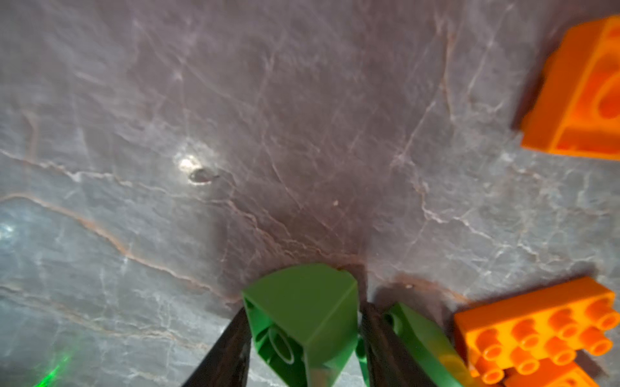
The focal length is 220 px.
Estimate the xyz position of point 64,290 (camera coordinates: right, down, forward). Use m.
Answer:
(-0.096, 0.037, 0.086)

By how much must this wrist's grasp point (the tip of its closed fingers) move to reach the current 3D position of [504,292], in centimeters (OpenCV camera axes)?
(9.2, -0.7, 0.7)

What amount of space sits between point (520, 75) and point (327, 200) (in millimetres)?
71

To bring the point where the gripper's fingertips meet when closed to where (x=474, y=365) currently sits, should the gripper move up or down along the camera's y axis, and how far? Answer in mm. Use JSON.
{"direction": "down", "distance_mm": 24}

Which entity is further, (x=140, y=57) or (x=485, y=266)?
(x=485, y=266)

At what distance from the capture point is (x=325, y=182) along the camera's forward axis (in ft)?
0.254

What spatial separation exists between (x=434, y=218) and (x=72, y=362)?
17.1 centimetres

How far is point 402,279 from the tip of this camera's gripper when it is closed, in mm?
45

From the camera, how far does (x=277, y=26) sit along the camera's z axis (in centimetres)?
6.1

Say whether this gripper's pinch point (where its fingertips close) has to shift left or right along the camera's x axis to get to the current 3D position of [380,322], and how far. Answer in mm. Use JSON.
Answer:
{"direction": "right", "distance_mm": 27}

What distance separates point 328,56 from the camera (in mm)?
64

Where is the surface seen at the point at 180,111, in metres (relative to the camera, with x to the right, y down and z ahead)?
(-0.039, -0.023, 0.067)

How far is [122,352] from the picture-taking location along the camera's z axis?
0.327ft

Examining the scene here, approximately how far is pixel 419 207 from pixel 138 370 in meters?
0.146

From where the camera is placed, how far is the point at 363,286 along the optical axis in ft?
0.311

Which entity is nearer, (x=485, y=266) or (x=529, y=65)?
(x=529, y=65)

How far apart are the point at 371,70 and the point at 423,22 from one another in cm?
1.8

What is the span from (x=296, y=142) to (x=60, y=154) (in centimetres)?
7.5

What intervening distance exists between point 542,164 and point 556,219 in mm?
27

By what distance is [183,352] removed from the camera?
0.102 metres

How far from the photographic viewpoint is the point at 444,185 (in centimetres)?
8.1

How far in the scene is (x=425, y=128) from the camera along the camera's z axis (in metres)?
0.073

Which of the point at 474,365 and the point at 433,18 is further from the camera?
the point at 474,365

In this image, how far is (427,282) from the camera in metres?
0.096

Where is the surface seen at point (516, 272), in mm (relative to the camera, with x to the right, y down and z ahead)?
(94, 34, 98)
